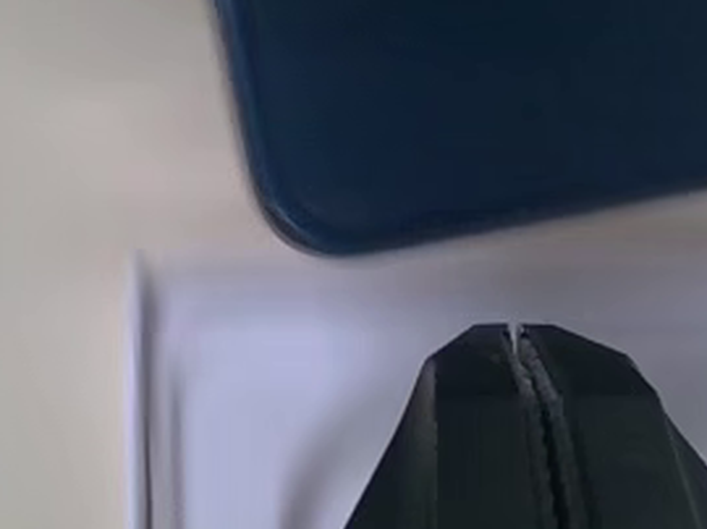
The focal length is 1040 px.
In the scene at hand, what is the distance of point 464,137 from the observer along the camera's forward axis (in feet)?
0.379

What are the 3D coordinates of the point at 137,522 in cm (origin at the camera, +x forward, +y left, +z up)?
(17.2, 3.5, -4.3)

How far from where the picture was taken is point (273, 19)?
0.112 metres

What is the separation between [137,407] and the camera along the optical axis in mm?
181

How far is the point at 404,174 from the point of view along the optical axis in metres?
0.114

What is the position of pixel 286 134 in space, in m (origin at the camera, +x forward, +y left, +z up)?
(0.113, 0.007, 0.014)

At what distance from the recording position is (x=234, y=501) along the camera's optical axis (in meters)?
0.175

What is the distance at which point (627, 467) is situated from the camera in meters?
0.069

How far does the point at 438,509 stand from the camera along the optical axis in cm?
6.6

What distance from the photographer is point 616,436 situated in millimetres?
72

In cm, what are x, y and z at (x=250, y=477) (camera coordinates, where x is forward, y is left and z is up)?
(17.7, 1.7, -3.6)

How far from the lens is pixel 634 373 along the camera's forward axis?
0.080m
